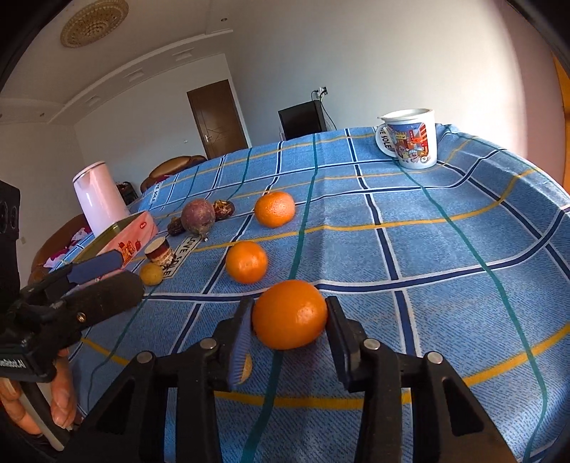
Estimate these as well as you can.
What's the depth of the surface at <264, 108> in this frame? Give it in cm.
269cm.
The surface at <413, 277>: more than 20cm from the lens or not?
No.
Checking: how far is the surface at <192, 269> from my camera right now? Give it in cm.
22cm.
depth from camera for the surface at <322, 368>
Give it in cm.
10cm.
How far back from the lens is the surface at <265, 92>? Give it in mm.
2402mm.
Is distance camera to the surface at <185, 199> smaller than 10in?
No.
